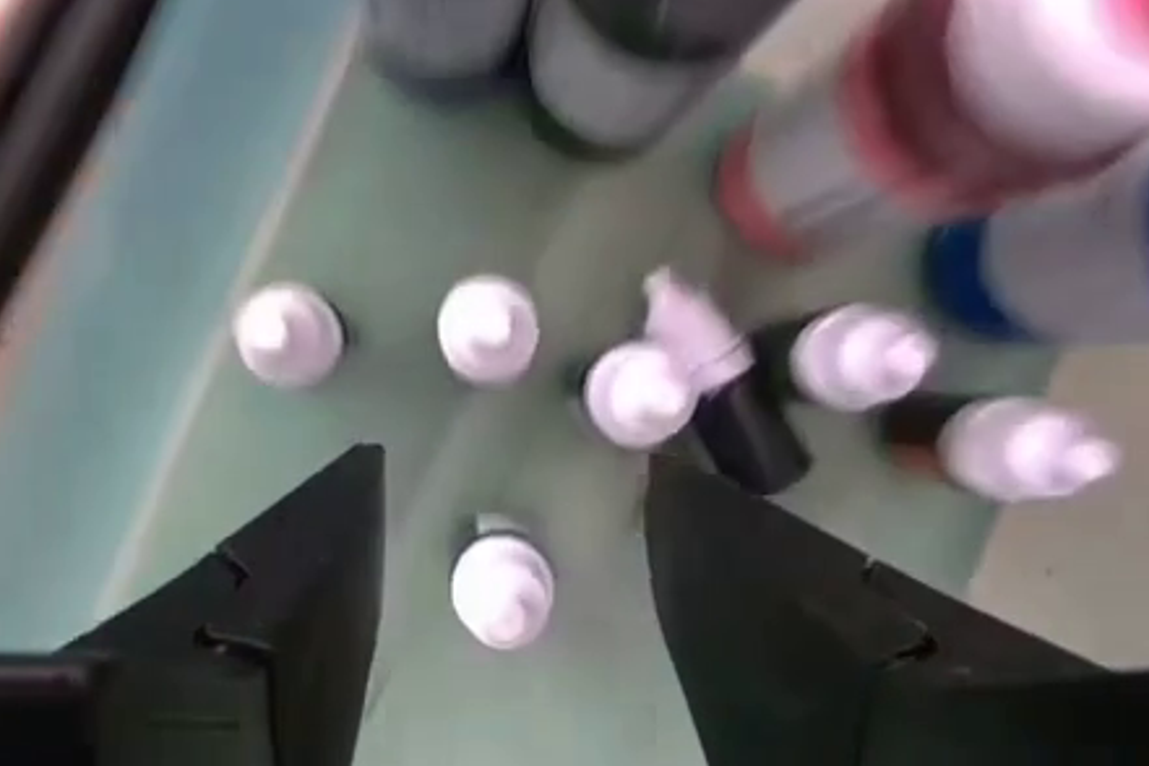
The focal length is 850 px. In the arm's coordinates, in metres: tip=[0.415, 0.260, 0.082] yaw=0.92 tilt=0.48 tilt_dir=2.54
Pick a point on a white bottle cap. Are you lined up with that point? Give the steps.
White bottle cap: pixel (485, 316)
Spot straight below the gripper: (512, 479)
Error right in the picture: about -0.006 m
Error up in the picture: about 0.027 m
Picture right, in the arm's axes = (cos(yaw), sin(yaw)) = (cos(0.92), sin(0.92)) = (0.606, 0.796)
Picture up, in the arm's axes = (-sin(yaw), cos(yaw)) = (-0.796, 0.606)
Move = error right * picture right + error up * picture up = -0.006 * (0.606, 0.796) + 0.027 * (-0.796, 0.606) = (-0.025, 0.012) m
Goal = tip + move = (0.415, 0.260) + (-0.025, 0.012) = (0.390, 0.272) m
Length of the move = sqrt((-0.025)^2 + 0.012^2) = 0.028 m
Lined up (within 0.02 m)? 0.028 >= 0.02, so no
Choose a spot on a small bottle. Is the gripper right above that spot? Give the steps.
Small bottle: pixel (1012, 446)
Spot straight below the gripper: (512, 479)
Error right in the picture: about 0.084 m
Error up in the picture: about 0.006 m
Picture right, in the arm's axes = (cos(yaw), sin(yaw)) = (cos(0.92), sin(0.92)) = (0.606, 0.796)
Picture up, in the arm's axes = (-sin(yaw), cos(yaw)) = (-0.796, 0.606)
Move = error right * picture right + error up * picture up = 0.084 * (0.606, 0.796) + 0.006 * (-0.796, 0.606) = (0.046, 0.071) m
Goal = tip + move = (0.415, 0.260) + (0.046, 0.071) = (0.461, 0.331) m
Length of the move = sqrt(0.046^2 + 0.071^2) = 0.085 m
Lined up (within 0.02 m)? 0.085 >= 0.02, so no
